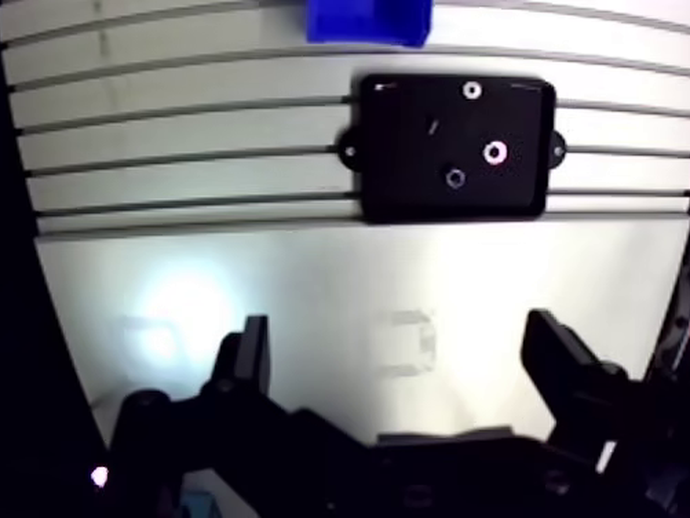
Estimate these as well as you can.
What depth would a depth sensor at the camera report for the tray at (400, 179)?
21.0 inches.

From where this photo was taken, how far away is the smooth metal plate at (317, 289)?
22.9 inches.

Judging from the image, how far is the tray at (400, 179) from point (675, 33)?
14.4 inches.

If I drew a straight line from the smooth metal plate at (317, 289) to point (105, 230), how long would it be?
9.7 inches.

